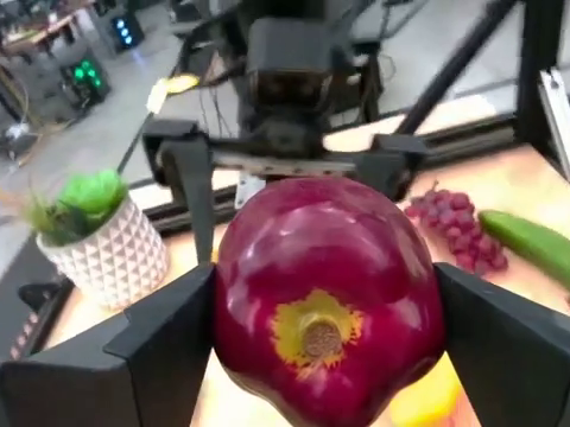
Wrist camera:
Determine whether the point at x=306, y=191 is positioned farther from the camera than the point at x=397, y=84. Answer yes or no.
No.
From this vantage point, how far off is the point at x=309, y=381?
About 78 millimeters.
Work out whether the point at x=293, y=74 or the point at x=464, y=242 is the more distant one.
The point at x=464, y=242.
Seen from the camera, which is farther off, the point at x=388, y=374 or the point at x=181, y=163?
The point at x=181, y=163.
Judging from the image, how far is the point at x=306, y=191 from the point at x=397, y=84?
About 2849 millimeters.
Measure the point at x=293, y=74 to the point at x=181, y=163, straight line.
About 84 millimeters.
